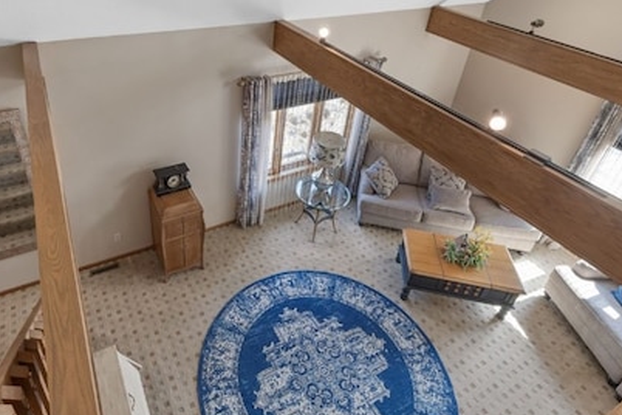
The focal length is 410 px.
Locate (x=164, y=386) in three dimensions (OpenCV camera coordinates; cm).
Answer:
(-124, 153, 392)

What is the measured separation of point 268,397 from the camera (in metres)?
3.90

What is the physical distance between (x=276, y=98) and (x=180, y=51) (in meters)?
1.23

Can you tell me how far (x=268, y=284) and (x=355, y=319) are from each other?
106 cm

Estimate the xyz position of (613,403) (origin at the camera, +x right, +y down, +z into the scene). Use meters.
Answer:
(3.04, 1.95, 4.04)

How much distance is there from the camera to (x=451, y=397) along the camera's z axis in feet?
13.2

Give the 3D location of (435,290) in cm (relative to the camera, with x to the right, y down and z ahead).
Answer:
(142, 91, 462)

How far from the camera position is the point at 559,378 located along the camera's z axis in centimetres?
423

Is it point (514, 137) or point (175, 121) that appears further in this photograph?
point (514, 137)

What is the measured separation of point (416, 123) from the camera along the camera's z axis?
2424mm

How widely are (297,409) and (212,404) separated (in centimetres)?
73

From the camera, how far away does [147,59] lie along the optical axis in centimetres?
381

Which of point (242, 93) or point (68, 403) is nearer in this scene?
point (68, 403)

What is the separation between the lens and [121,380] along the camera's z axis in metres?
3.11

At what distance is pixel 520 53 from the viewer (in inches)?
159

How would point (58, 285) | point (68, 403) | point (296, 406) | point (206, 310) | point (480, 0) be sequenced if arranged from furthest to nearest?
1. point (480, 0)
2. point (206, 310)
3. point (296, 406)
4. point (58, 285)
5. point (68, 403)

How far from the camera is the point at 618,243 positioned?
1.70m

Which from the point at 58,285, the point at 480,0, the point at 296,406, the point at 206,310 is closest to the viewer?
the point at 58,285

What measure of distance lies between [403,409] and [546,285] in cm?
246

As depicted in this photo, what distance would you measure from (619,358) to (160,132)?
516cm

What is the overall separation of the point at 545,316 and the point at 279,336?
10.4 ft

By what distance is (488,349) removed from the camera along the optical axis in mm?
4454

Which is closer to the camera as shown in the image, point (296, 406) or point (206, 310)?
point (296, 406)
